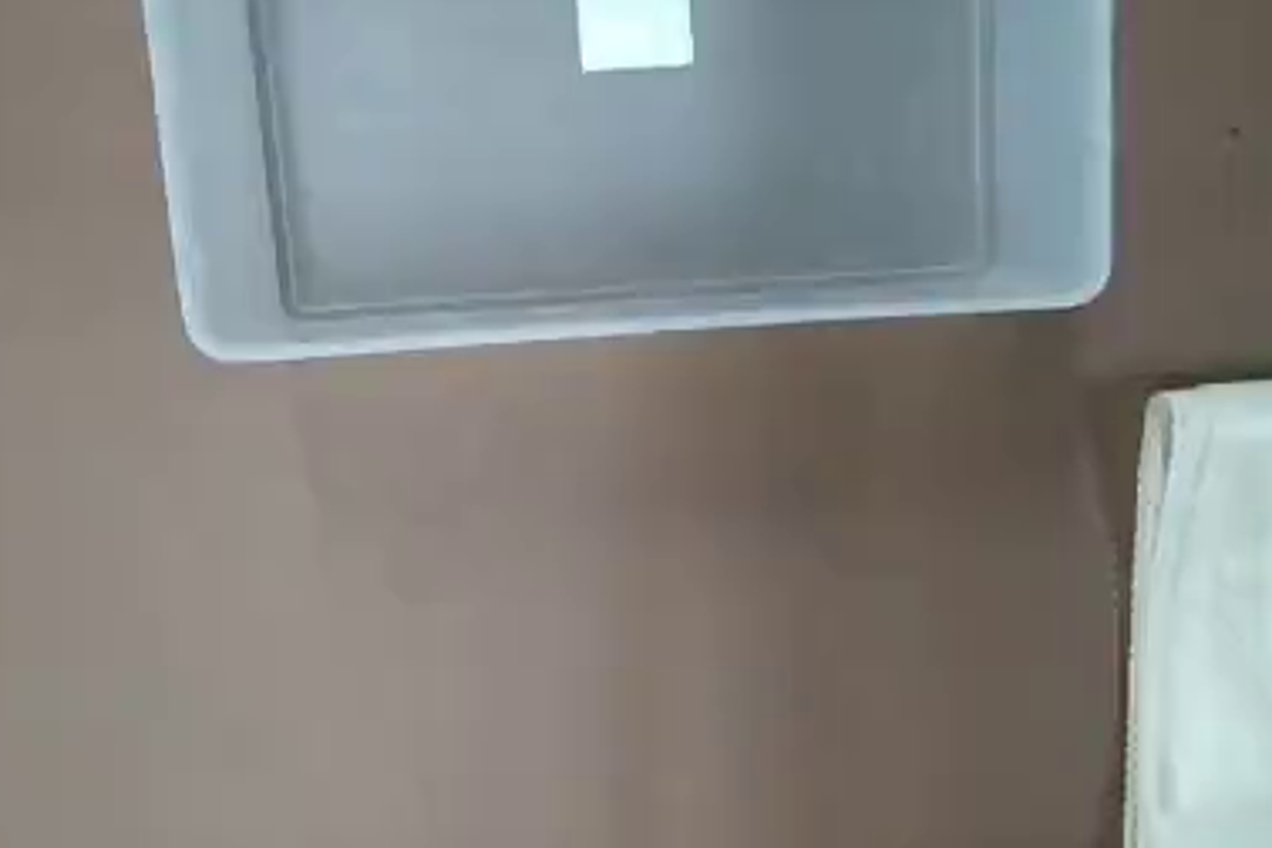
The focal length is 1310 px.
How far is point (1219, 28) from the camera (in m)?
0.54
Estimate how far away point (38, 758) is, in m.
0.58
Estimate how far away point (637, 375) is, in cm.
55.7
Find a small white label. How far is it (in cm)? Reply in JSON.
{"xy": [637, 18], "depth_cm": 52.9}
